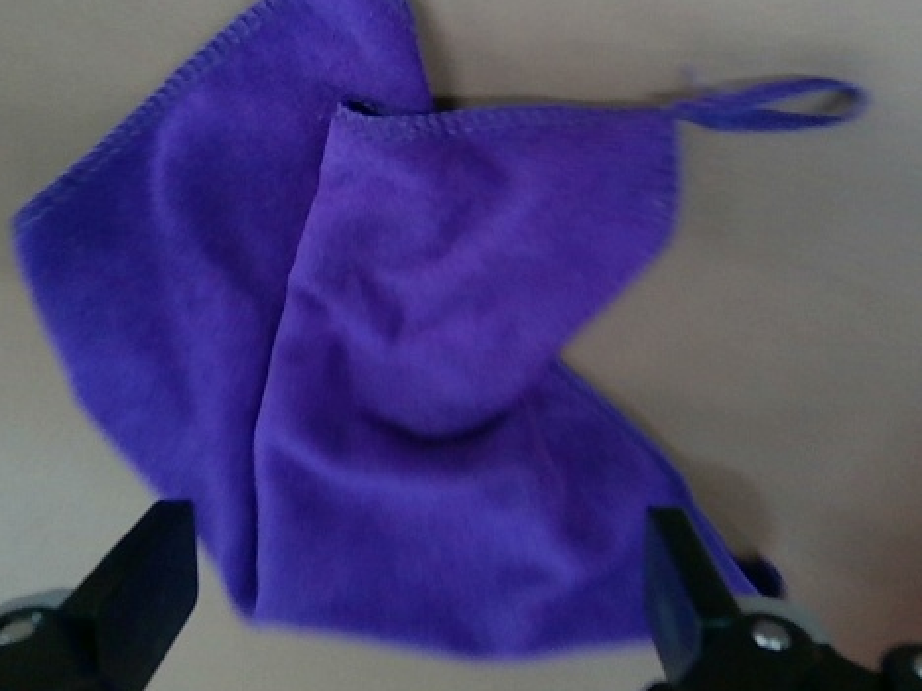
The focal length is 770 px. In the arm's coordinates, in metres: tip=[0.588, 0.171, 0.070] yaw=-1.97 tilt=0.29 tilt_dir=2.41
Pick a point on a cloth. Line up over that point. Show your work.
Cloth: at (412, 359)
Going straight down, the gripper lands at: (458, 368)
Gap right in the picture ≈ -0.013 m
Gap up in the picture ≈ 0.003 m
Picture right, in the arm's axes = (cos(yaw), sin(yaw)) = (cos(-1.97), sin(-1.97)) = (-0.389, -0.921)
Picture up, in the arm's axes = (-sin(yaw), cos(yaw)) = (0.921, -0.389)
Move = gap right × picture right + gap up × picture up = -0.013 × (-0.389, -0.921) + 0.003 × (0.921, -0.389) = (0.008, 0.011) m
Target = tip + move = (0.588, 0.171) + (0.008, 0.011) = (0.596, 0.182) m
Distance to move = √(0.008² + 0.011²) = 0.014 m
Already lined up (within 0.02 m)? 0.014 < 0.02, so yes
